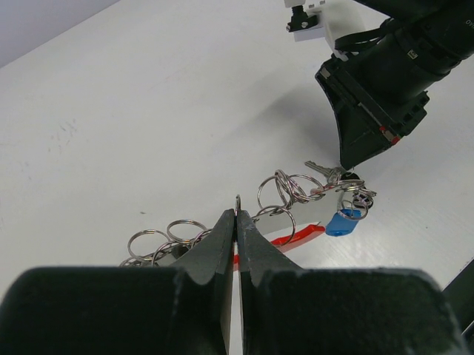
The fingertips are 17 centimeters off the table.
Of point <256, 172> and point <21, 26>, point <256, 172> is lower.
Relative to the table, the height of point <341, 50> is 13 centimeters.
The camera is 31 centimeters above the table.
